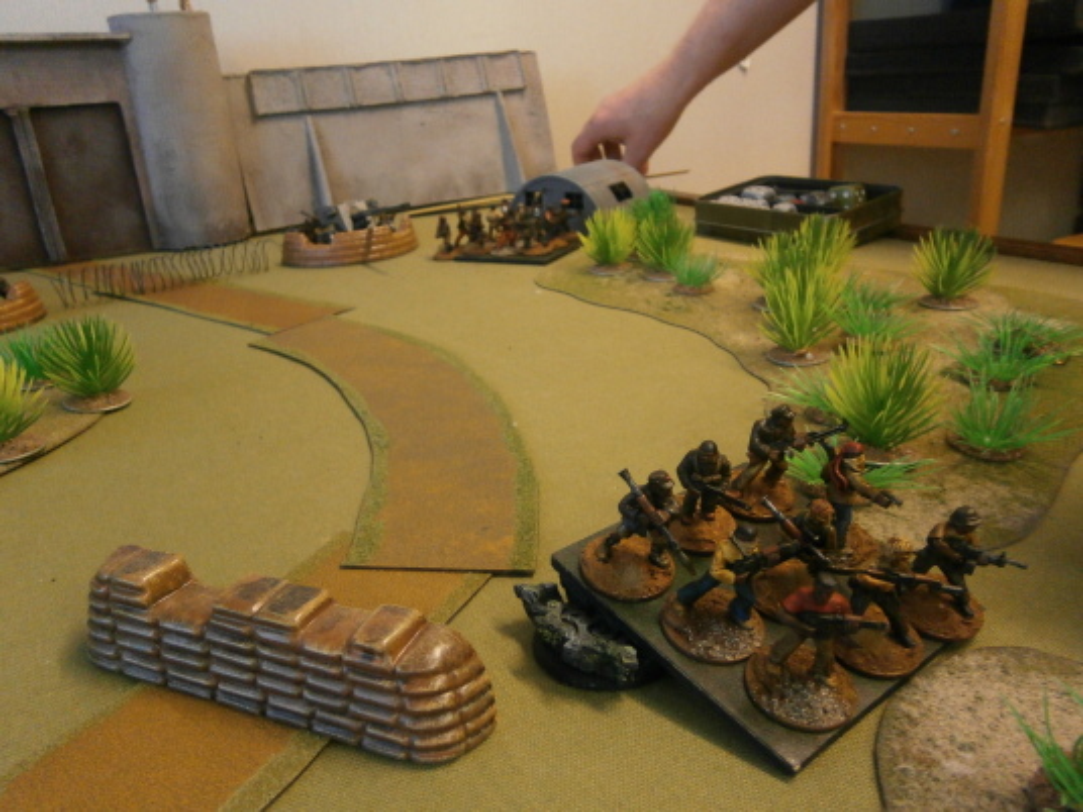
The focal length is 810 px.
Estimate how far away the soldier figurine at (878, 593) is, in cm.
19.0
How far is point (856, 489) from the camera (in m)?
0.21
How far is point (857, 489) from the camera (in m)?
0.21
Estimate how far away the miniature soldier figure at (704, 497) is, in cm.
22.8
